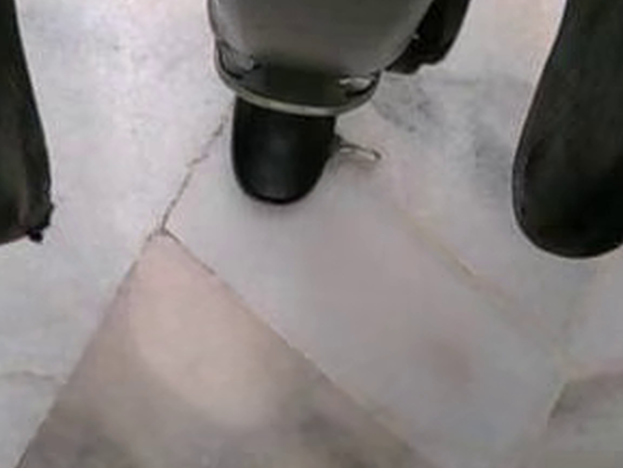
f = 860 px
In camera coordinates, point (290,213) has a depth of 61.8 centimetres.
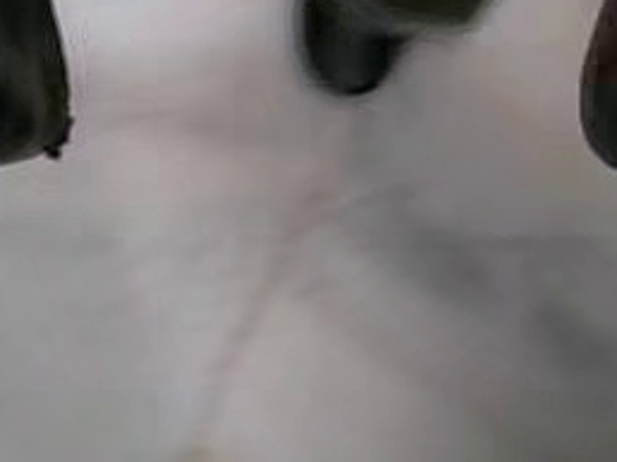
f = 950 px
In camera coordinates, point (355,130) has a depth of 59.5 centimetres.
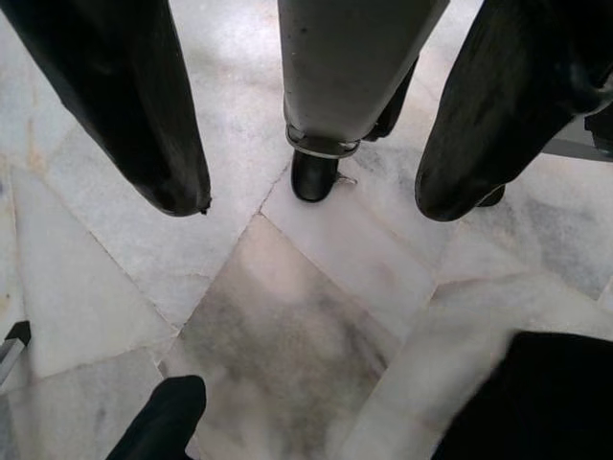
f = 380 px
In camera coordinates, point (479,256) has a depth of 61.6 centimetres.
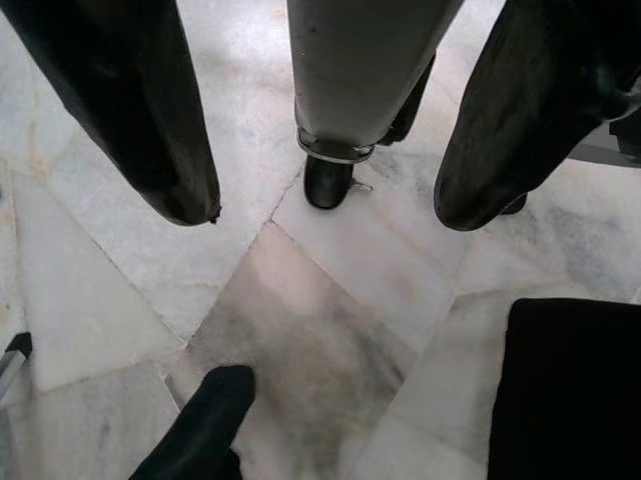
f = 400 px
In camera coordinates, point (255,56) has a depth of 62.1 centimetres.
